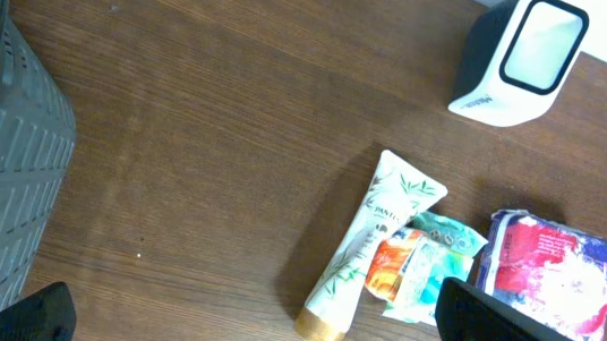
<question>Across and up/down, how far is the tan cap from where the TCP is pointing?
A. left: 6 cm / up: 23 cm B. right: 6 cm / up: 23 cm C. right: 6 cm / down: 23 cm D. left: 6 cm / down: 23 cm</question>
<answer>C. right: 6 cm / down: 23 cm</answer>
<question>can u tell if the green packet at column 446, row 231 is left or right of gripper
A. left B. right</question>
<answer>B. right</answer>
<question>Estimate how far from the lens the tan cap is.
A. 36 cm B. 23 cm</question>
<answer>A. 36 cm</answer>
<question>Compute the depth of the green packet at column 446, row 231 in camera coordinates.
A. 13 cm B. 67 cm C. 39 cm D. 23 cm</question>
<answer>C. 39 cm</answer>
